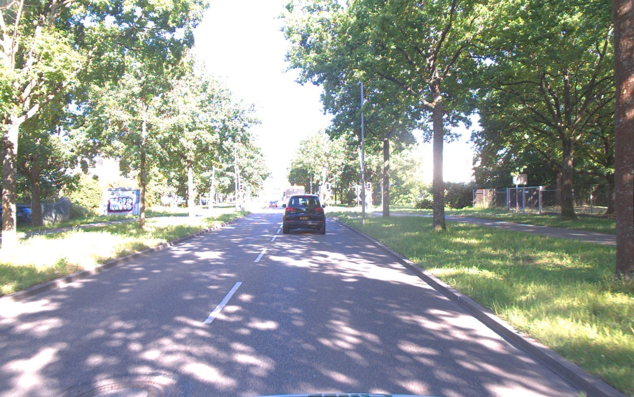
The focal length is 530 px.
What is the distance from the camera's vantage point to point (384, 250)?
15822mm

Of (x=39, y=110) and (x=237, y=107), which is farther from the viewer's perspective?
(x=237, y=107)

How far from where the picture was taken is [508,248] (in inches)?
554

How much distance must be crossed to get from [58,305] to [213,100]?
1111 inches

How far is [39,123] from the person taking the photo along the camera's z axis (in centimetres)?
1634

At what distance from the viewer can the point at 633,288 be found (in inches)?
300

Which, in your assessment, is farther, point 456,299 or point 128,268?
point 128,268

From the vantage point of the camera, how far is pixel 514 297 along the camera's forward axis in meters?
7.11

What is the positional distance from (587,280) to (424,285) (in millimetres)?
2653

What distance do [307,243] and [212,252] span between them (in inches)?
148

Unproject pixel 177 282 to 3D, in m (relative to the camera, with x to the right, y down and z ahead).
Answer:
(-2.70, 1.54, 9.92)

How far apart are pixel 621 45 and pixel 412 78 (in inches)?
480

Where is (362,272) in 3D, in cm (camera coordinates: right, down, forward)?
(82, 152, 1106)

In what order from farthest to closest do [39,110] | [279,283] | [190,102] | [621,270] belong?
[190,102], [39,110], [279,283], [621,270]

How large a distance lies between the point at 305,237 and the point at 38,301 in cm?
1231

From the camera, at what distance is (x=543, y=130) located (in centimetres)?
2657

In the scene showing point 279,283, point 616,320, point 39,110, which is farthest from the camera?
point 39,110

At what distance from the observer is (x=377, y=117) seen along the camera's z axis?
27.3 m

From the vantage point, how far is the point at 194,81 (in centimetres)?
3366

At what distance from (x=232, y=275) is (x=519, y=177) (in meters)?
37.6

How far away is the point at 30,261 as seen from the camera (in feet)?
38.7

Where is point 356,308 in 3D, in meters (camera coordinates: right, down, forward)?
(0.48, 1.51, 7.46)
